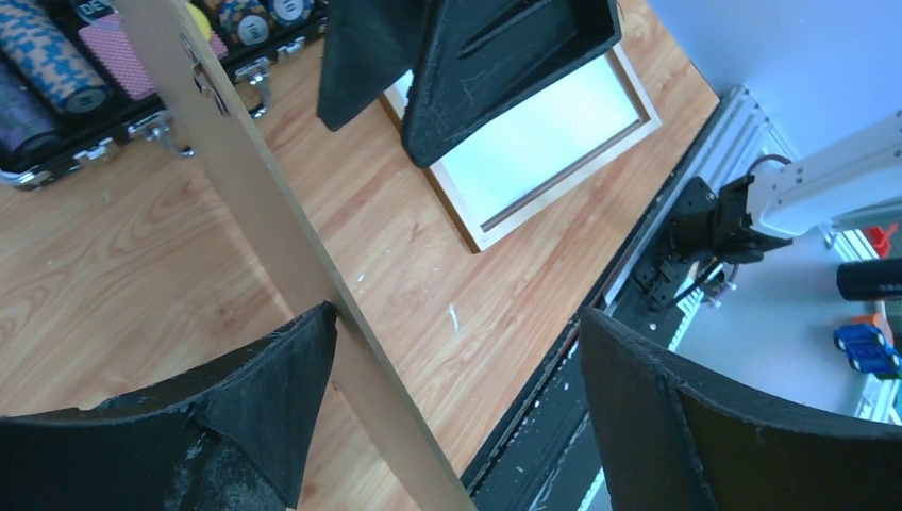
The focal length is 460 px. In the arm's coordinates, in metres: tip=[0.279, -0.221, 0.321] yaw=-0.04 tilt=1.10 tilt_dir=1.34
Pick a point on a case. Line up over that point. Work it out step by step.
Case: pixel (95, 132)
Going straight down, the gripper lands at: (333, 329)
Error right in the image ≈ -0.192 m
Error up in the image ≈ 0.141 m
Image right, in the arm's axes = (cos(yaw), sin(yaw)) = (cos(-0.04), sin(-0.04)) = (0.999, -0.040)
Image up, in the arm's axes = (-sin(yaw), cos(yaw)) = (0.040, 0.999)
Move = error right × image right + error up × image up = -0.192 × (0.999, -0.040) + 0.141 × (0.040, 0.999) = (-0.186, 0.149) m
New position = tip + move = (0.279, -0.221) + (-0.186, 0.149) = (0.093, -0.072) m
Distance to move = √((-0.186)² + 0.149²) = 0.238 m
Lined up before moving (within 0.02 m)? 0.238 ≥ 0.02, so no
